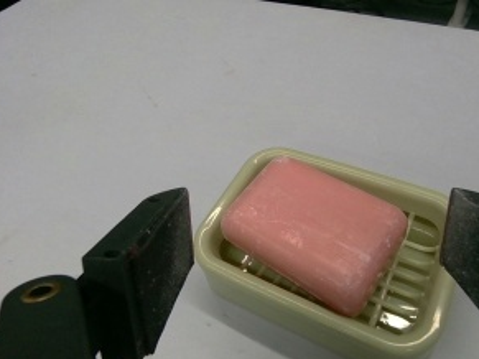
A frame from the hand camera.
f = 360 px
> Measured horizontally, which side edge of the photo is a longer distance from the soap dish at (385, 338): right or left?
Left
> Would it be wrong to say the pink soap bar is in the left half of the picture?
Yes
